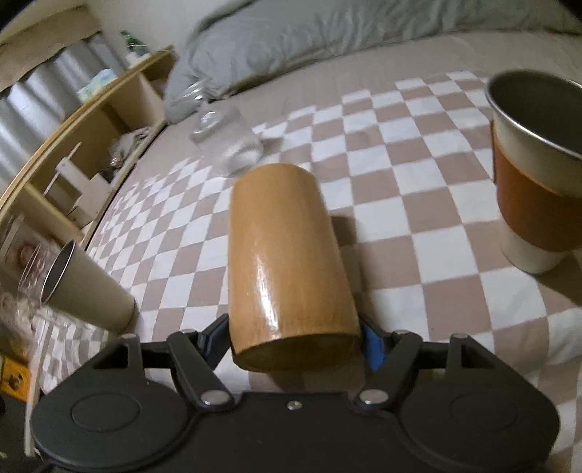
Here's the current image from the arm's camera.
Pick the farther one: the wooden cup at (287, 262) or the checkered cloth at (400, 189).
The checkered cloth
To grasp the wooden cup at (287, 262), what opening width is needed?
57 mm
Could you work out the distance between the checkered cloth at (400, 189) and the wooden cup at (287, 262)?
133 mm
